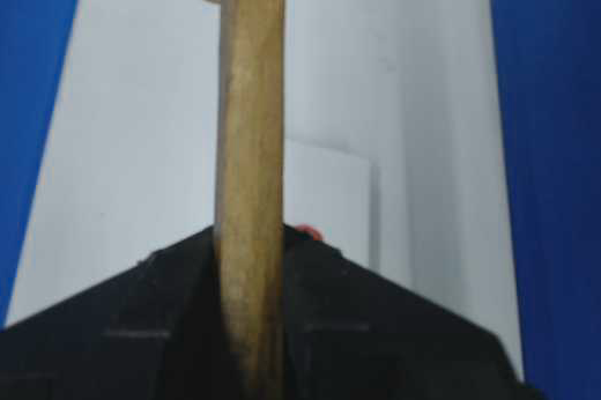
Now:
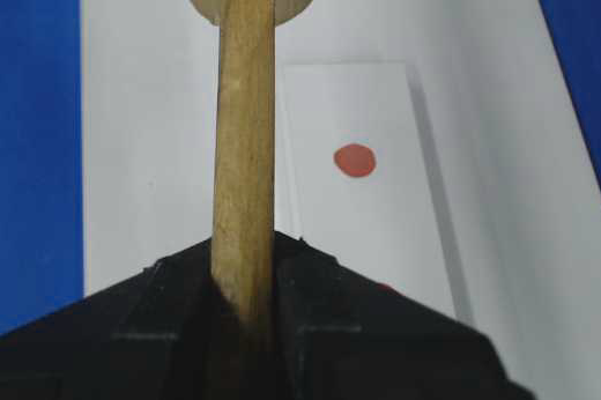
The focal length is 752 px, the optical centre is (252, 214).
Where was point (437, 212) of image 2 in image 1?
hidden
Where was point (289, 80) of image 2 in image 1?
hidden
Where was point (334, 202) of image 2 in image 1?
hidden
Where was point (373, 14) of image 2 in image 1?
[348, 103]
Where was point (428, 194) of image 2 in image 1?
hidden
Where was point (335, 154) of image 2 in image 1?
hidden
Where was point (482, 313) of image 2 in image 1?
out of view
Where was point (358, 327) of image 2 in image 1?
on the gripper
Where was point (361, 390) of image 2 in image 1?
on the gripper
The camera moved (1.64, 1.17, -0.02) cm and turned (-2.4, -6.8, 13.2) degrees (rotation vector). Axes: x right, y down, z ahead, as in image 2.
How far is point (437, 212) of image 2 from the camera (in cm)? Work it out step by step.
Match in image 1: hidden, so can't triangulate
Depth ≈ 32.3 cm
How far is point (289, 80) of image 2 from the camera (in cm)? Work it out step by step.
Match in image 1: hidden, so can't triangulate
Depth ≈ 32.8 cm
